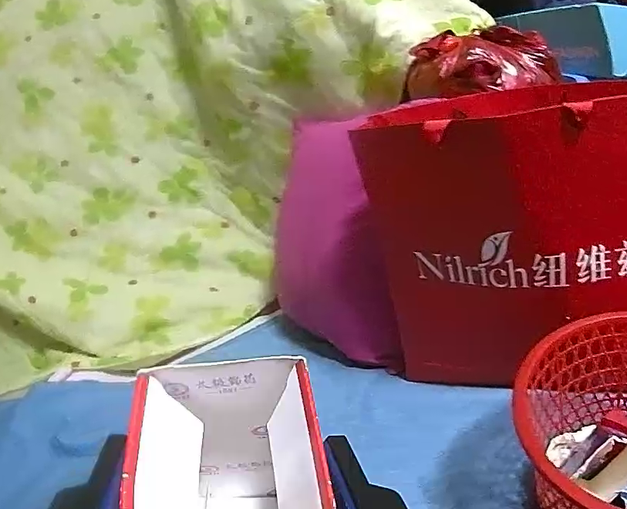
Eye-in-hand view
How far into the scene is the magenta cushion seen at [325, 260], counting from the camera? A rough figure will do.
Maybe 67 centimeters.
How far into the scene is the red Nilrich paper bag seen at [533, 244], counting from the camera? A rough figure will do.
Maybe 41 centimeters.
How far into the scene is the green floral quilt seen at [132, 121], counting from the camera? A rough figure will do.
Maybe 107 centimeters.
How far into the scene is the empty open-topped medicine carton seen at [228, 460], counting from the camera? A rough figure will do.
Maybe 12 centimeters.
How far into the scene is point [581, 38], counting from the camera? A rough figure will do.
Maybe 57 centimeters.
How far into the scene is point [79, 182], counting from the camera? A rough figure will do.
Maybe 105 centimeters.
